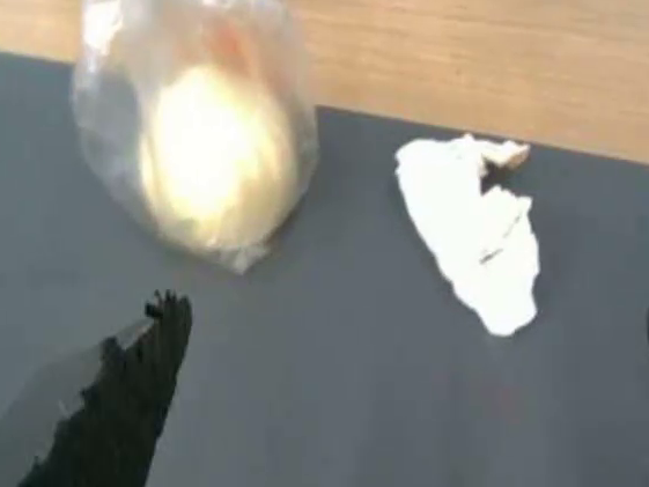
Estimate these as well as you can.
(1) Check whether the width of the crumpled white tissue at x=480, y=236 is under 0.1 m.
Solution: yes
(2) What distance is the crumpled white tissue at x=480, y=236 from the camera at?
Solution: 0.273 m
